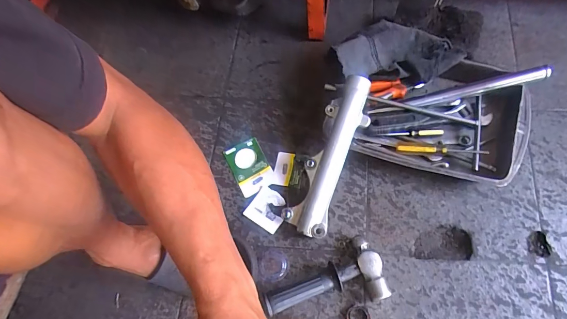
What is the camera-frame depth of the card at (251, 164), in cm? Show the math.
Edge pixels: (231, 147), (255, 194)
Real size across the view ≈ 9.9 cm
Size in pixels = √((255 - 231)² + (194 - 147)²) = 53 px
Focal length ≈ 320 px
Distance = focal length · real size / size in pixels = 320 · 9.9 / 53 = 59.8 cm
